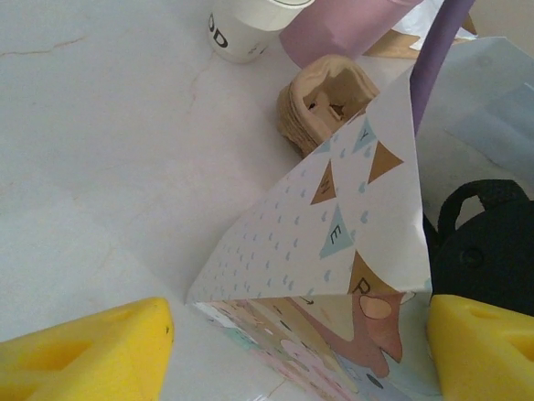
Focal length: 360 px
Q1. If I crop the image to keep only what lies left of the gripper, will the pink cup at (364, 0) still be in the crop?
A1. No.

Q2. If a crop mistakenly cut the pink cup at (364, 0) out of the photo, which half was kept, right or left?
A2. Left.

